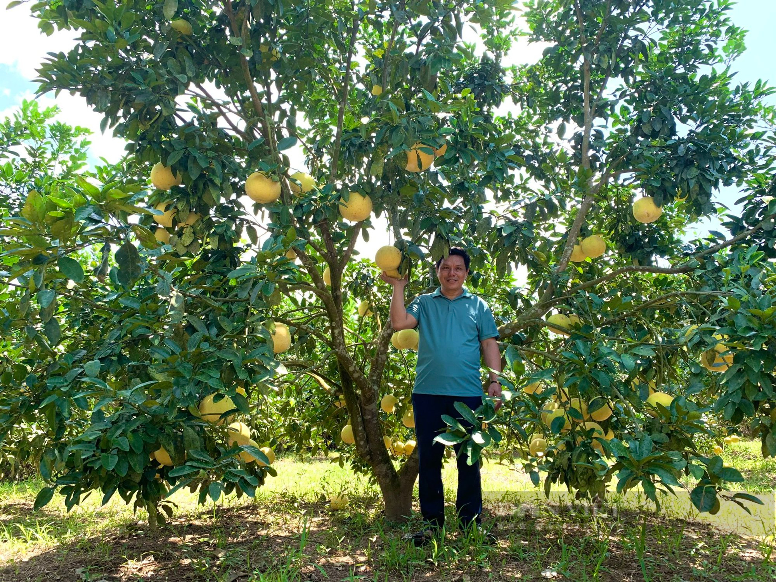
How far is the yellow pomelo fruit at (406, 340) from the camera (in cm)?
315.6
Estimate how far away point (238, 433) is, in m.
2.303
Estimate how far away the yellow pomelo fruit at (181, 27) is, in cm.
238.5
